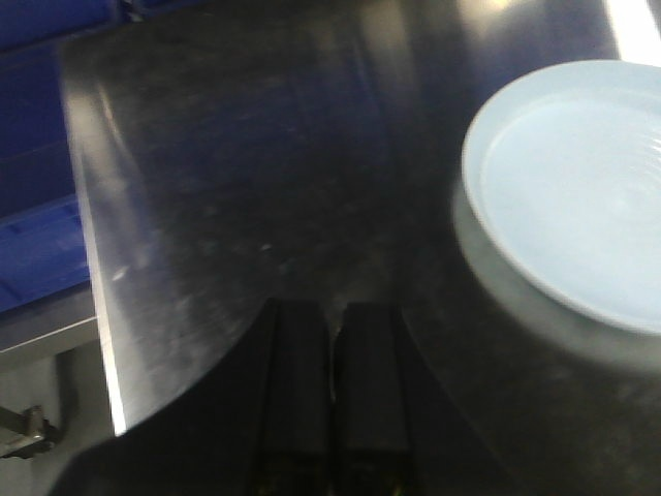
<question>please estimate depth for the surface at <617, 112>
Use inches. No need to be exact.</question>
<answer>13 inches</answer>
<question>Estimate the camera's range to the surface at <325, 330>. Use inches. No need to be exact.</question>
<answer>4 inches</answer>
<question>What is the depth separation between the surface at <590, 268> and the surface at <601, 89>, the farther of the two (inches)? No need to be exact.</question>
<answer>2 inches</answer>
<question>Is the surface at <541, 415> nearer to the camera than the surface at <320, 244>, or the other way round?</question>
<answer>the surface at <541, 415></answer>
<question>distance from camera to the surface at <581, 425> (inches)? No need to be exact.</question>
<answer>9 inches</answer>
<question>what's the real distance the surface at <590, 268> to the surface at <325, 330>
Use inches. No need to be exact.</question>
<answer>9 inches</answer>
